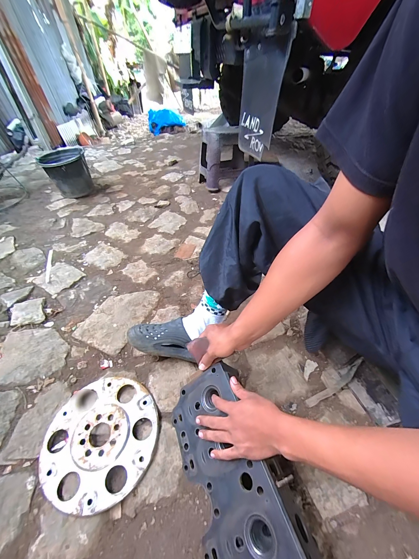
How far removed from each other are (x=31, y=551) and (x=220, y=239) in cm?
72.4

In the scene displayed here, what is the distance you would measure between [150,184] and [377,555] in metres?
1.750

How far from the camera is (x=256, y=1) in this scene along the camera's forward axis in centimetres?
84.7

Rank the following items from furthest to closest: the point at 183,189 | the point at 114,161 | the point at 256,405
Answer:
1. the point at 114,161
2. the point at 183,189
3. the point at 256,405

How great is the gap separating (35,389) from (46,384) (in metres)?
0.029

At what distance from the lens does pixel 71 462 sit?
20.35 inches

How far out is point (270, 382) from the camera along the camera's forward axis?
648mm

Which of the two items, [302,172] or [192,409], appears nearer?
[192,409]

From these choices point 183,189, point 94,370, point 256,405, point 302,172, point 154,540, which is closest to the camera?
point 256,405

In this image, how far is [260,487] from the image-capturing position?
38.2cm

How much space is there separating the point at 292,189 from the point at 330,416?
0.566 metres

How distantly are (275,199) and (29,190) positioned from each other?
164.8 cm

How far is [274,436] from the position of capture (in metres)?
0.363

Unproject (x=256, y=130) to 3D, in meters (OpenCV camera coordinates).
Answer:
(0.218, -0.694, 1.080)

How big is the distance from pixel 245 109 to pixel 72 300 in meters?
1.146

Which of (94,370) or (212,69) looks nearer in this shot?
(94,370)

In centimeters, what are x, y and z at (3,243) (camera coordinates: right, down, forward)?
(-93.4, -16.2, 104.9)

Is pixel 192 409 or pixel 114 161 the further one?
pixel 114 161

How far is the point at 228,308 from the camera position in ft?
2.073

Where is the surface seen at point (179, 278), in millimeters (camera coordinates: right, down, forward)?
(-121, -3, 940)

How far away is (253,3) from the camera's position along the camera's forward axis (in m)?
0.843

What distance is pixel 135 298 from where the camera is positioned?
840mm

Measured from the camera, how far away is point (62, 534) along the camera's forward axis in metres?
0.450
